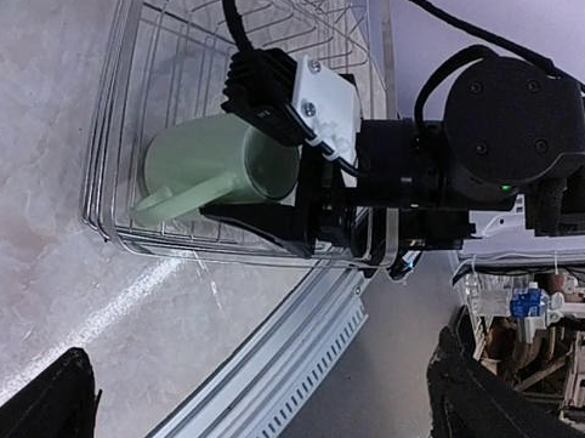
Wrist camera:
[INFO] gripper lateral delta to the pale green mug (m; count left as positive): 0.025
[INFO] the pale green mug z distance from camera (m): 0.283
